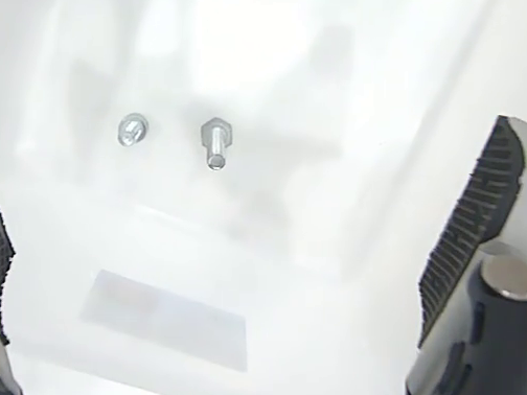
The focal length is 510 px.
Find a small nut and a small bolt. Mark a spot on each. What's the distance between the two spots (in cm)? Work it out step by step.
Small nut: pixel (132, 125), depth ≈ 22.4 cm
Small bolt: pixel (214, 142), depth ≈ 22.1 cm
Offset across the image ≈ 3.7 cm
Depth offset = 22.4 - 22.1 = 0.3 cm
Distance = √(offset across the image² + depth offset²) = √(3.7² + 0.3²) = 3.7 cm
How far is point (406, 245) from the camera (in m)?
0.256
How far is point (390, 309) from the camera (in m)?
0.267
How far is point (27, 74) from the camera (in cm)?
22.0
